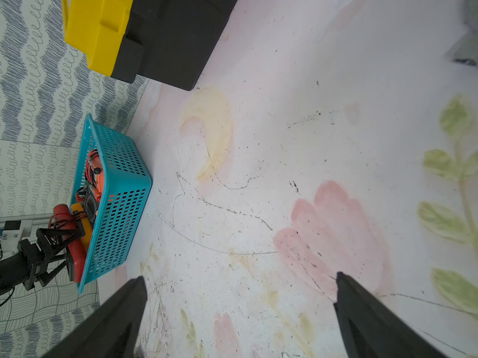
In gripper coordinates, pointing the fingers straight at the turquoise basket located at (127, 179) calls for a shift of 22.6 centimetres to the left and 11.0 centimetres down.
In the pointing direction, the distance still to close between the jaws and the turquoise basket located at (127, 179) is 30.2 centimetres.
